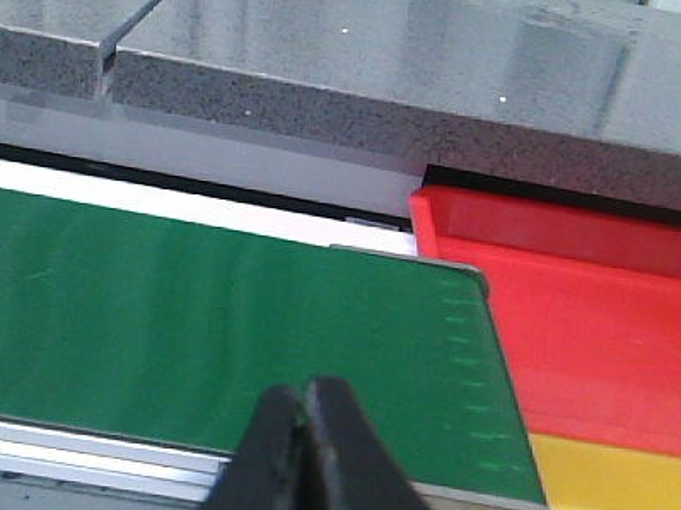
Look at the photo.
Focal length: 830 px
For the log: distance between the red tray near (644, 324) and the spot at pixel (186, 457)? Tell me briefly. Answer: That's roughly 35 cm.
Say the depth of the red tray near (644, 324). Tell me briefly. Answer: Maybe 52 cm.
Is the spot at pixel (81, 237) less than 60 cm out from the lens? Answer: Yep.
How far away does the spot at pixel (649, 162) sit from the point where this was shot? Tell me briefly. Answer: I'd estimate 53 cm.
